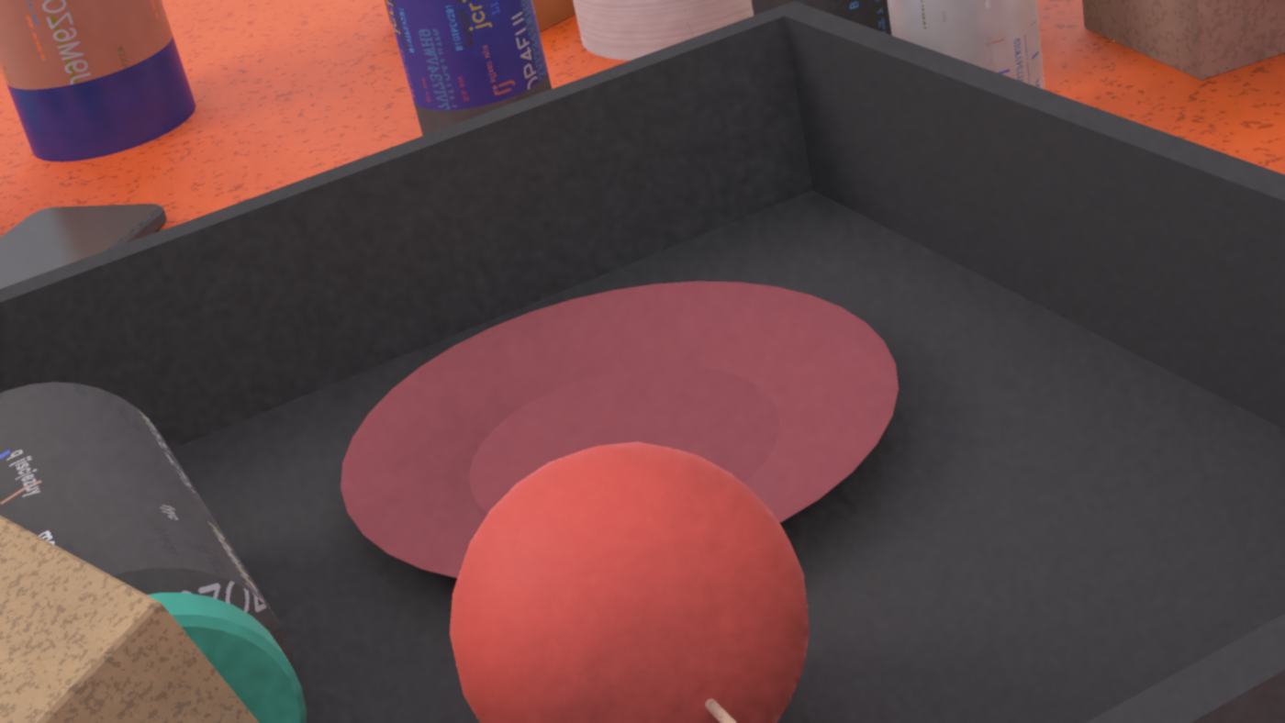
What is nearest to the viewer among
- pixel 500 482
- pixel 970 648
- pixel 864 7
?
pixel 970 648

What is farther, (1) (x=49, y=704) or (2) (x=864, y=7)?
(2) (x=864, y=7)

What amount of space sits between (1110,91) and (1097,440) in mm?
272

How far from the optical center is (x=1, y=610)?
0.345 metres

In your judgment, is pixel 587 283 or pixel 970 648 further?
pixel 587 283

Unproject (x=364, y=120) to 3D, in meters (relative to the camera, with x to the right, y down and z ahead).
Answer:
(-0.137, -0.119, 0.904)

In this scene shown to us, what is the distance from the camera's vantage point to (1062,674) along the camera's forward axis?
1.455 ft

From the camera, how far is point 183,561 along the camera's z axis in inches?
17.11

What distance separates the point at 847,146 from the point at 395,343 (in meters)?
0.182

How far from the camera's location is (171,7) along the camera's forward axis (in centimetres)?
116.4

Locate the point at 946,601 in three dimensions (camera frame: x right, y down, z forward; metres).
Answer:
(0.079, 0.062, 0.477)

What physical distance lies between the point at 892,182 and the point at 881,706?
0.264 m

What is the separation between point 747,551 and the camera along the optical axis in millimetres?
400

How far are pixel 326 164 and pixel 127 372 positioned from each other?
0.262 meters

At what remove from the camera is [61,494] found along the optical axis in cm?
46.2

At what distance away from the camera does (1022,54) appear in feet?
2.262

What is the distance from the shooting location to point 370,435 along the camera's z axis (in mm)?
584

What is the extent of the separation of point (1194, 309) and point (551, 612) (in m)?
0.239

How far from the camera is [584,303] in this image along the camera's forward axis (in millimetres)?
637

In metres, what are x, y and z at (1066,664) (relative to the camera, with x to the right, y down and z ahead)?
(0.103, 0.074, 0.447)

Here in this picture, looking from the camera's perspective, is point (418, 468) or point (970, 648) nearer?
point (970, 648)

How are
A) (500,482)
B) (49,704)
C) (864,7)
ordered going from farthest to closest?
1. (864,7)
2. (500,482)
3. (49,704)

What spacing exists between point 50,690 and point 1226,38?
0.573 meters
